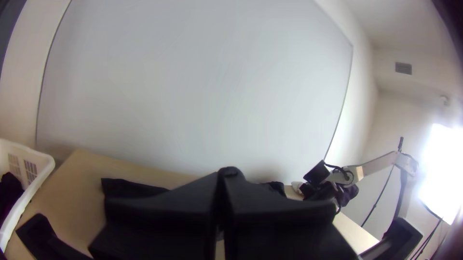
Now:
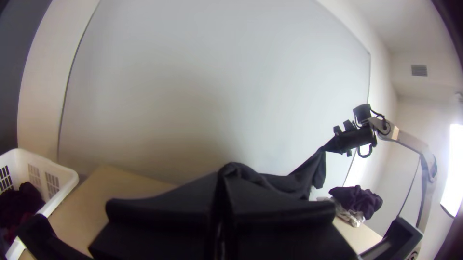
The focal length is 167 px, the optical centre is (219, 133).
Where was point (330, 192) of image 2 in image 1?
[304, 177]
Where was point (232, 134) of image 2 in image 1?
[205, 116]
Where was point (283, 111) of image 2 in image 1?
[258, 95]
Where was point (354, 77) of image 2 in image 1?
[334, 67]
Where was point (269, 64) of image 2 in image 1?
[246, 48]
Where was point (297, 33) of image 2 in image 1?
[278, 20]
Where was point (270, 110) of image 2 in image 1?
[245, 94]
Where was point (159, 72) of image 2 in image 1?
[134, 54]
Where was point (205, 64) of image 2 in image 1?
[181, 46]
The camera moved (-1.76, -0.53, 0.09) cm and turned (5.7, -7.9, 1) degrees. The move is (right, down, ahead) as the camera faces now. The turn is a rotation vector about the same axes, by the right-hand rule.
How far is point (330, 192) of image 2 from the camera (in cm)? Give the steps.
Same point in image 1: (304, 177)
Lens distortion: too large to triangulate
Depth ≈ 73.0 cm
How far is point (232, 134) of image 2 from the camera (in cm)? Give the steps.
Same point in image 1: (205, 116)
Lens distortion: small
Without the rotation = (205, 116) rotated by (-5.7, 7.9, -1) degrees = (228, 133)
Parallax in x = 228 − 232 = -4 px, too small to triangulate
Depth ≈ 73.7 cm
